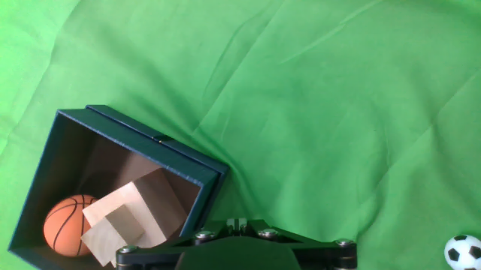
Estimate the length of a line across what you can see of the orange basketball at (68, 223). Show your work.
Actual size: about 5.3 cm
Edges: (64, 255), (72, 196)
Apparent size = sqrt((72 - 64)^2 + (255 - 196)^2) = 60 px
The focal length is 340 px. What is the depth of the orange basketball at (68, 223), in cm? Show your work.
Depth = focal length * actual size / apparent size = 340 * 5.3 / 60 = 30.0 cm
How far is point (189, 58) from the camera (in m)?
0.353
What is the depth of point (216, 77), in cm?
34.8
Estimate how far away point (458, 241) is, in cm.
30.7
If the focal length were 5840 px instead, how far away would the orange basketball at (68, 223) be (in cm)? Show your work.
Depth = focal length * actual size / apparent size = 5840 * 5.3 / 60 = 515.9 cm
